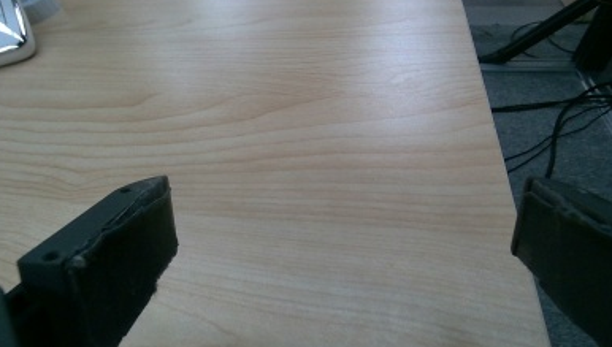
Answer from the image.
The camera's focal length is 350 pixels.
depth diff the spot at (524, 100) - the spot at (435, 73) (centimeters) = 93.9
estimated depth of the spot at (51, 184) (centimeters) = 17.9
camera depth of the spot at (3, 265) (centimeters) = 15.1
range the spot at (435, 73) to the spot at (51, 184) (centimeters) = 22.0
more distant: the spot at (344, 149) or the spot at (413, 21) = spot at (413, 21)
the spot at (119, 285) depth (from camera) (centimeters) = 6.7
real distance the spot at (3, 265) to the spot at (344, 149) (centimeters) = 15.9
